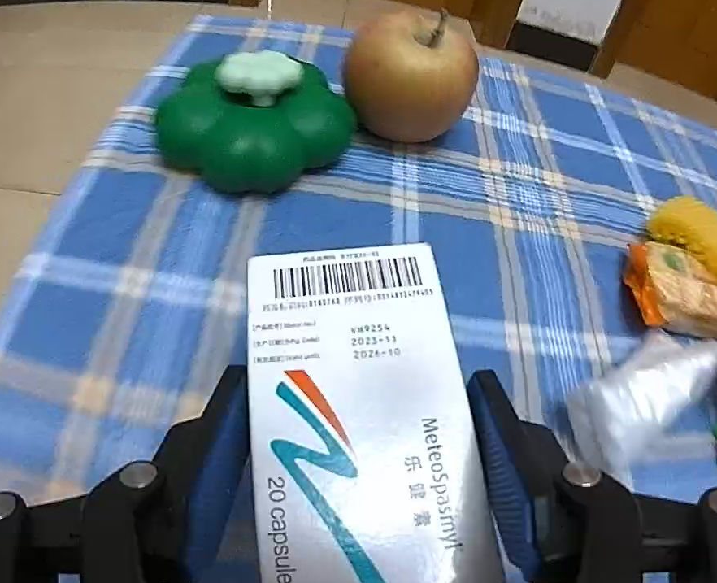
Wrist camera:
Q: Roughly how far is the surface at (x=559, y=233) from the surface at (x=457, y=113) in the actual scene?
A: approx. 7.9 cm
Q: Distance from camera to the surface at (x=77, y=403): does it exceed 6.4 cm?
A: yes
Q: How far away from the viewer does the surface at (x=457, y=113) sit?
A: approx. 23.4 cm
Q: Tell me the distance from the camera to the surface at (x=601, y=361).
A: approx. 19.0 cm
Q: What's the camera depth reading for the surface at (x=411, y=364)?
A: approx. 11.1 cm
